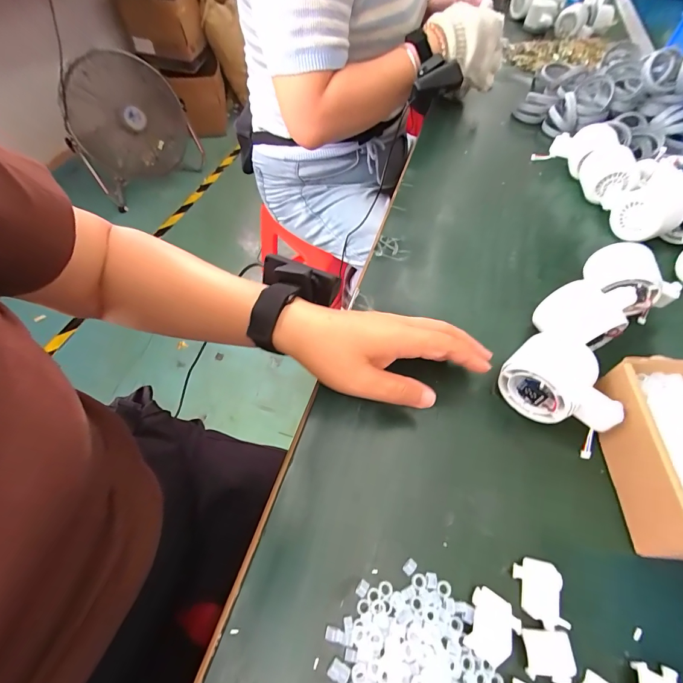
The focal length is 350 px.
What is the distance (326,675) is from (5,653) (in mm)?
186

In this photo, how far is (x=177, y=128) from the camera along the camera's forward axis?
1.522 meters

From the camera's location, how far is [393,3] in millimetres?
488

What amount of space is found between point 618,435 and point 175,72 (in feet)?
6.706

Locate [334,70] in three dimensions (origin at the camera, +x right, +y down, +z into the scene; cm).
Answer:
(-0.9, -36.7, 47.5)

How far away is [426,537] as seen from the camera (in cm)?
24.5

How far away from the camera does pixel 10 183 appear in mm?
217

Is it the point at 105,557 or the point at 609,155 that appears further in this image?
the point at 609,155

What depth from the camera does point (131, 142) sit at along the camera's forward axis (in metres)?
1.387

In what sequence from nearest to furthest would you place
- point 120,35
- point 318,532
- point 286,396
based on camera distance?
point 318,532
point 286,396
point 120,35

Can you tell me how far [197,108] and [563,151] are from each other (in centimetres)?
179.8

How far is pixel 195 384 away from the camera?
1131mm

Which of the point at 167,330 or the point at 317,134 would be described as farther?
the point at 317,134

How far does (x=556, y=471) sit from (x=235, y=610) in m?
0.254

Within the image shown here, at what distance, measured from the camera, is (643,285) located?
0.330m

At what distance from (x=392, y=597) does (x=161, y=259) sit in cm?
31.6

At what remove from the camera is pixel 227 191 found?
169.9cm

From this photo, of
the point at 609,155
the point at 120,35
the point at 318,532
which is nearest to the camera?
the point at 318,532

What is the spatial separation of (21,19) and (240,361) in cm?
122.6

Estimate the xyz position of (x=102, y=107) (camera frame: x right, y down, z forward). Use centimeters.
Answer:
(-89.5, -87.4, 131.0)

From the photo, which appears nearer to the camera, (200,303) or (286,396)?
(200,303)

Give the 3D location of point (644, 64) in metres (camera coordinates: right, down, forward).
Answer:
(0.459, -0.420, 0.531)

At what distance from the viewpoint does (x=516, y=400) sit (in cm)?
29.7
